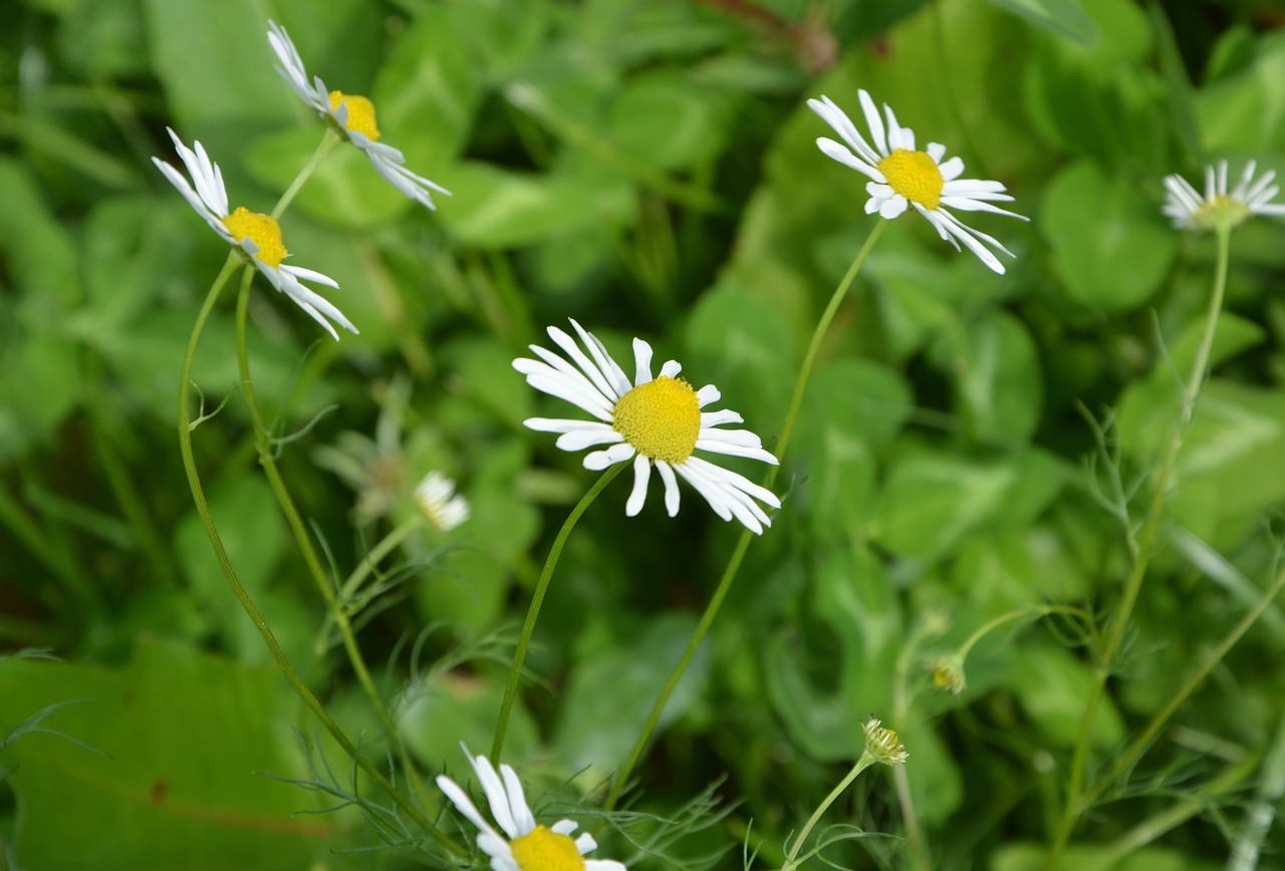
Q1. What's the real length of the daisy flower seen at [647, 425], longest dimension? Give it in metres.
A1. 0.026

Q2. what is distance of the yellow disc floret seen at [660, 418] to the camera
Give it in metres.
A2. 0.150

